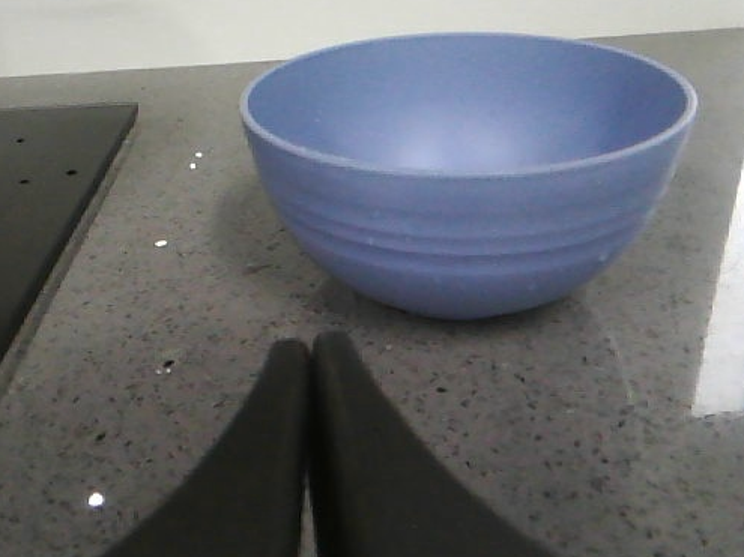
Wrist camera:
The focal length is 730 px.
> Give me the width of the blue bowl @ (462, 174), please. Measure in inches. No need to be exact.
That'd be about 5 inches.
